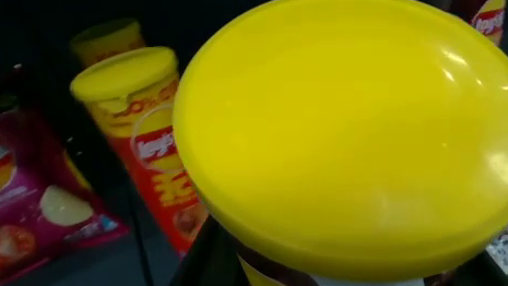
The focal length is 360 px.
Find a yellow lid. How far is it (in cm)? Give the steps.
Location: (132, 70)
Opposite edges: (73, 93), (174, 55)
Apparent size = sqrt((174 - 73)**2 + (93 - 55)**2) = 108 px
Physical size ~ 7.6 cm
Depth = focal length * physical size / apparent size = 360 * 7.6 / 108 = 25.3 cm
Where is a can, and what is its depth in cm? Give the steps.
Location: (110, 38)
Opposite edges: (75, 52), (138, 29)
Apparent size = sqrt((138 - 75)**2 + (52 - 29)**2) = 67 px
Physical size ~ 7.5 cm
Depth = focal length * physical size / apparent size = 360 * 7.5 / 67 = 40.3 cm
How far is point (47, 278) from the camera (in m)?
0.40
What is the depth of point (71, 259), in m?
0.42
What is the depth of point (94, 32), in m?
0.40
